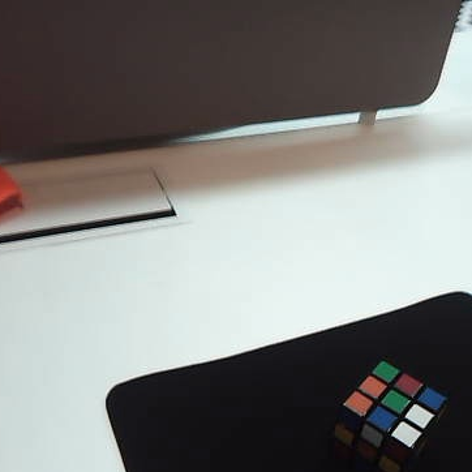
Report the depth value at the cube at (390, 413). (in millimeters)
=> around 407 millimeters
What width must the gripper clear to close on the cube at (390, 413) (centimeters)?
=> around 6.1 centimeters
